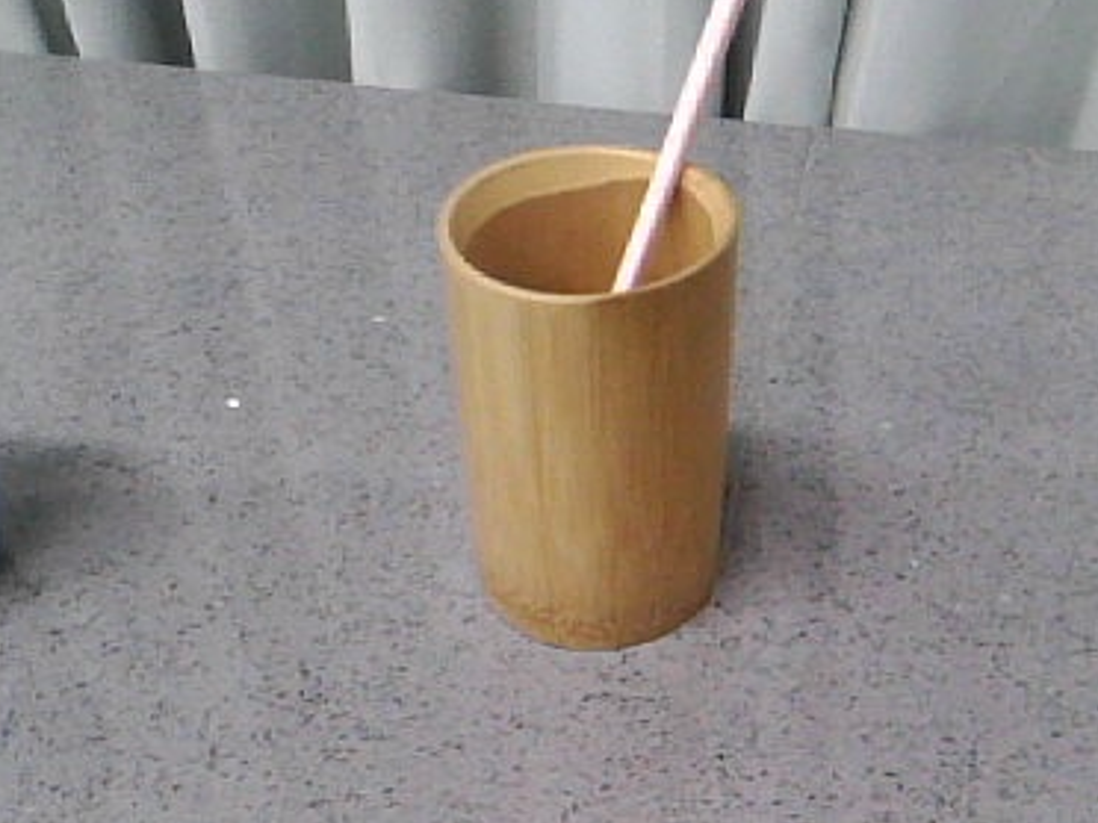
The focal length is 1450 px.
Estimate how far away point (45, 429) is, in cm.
52.9
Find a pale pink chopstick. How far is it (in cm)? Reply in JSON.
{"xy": [706, 69], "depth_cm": 40.1}
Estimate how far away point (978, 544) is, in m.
0.488
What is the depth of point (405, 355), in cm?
56.6
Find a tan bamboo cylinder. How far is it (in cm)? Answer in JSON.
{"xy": [585, 393], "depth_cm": 37.7}
